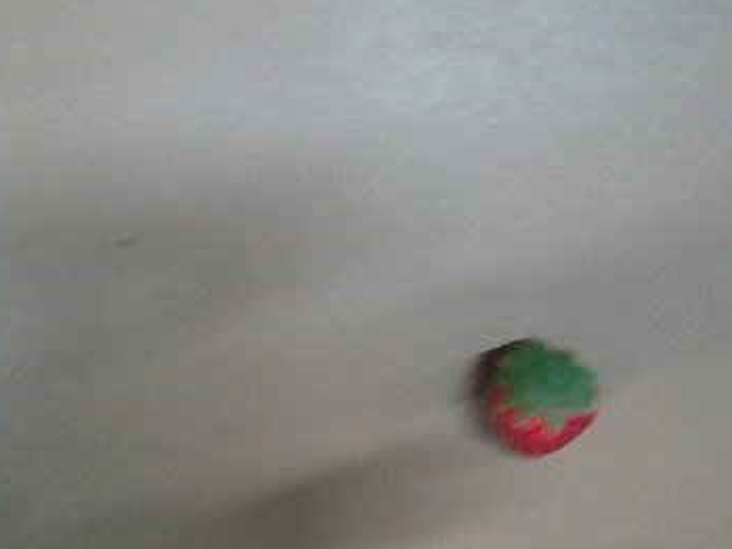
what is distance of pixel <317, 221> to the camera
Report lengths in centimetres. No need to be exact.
23 centimetres
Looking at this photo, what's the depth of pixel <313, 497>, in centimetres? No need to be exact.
25 centimetres
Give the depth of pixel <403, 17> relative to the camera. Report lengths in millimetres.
228 millimetres
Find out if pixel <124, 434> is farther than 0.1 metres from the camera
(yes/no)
yes
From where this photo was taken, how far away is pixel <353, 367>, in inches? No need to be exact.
10 inches
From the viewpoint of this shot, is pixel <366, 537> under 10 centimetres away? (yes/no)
no
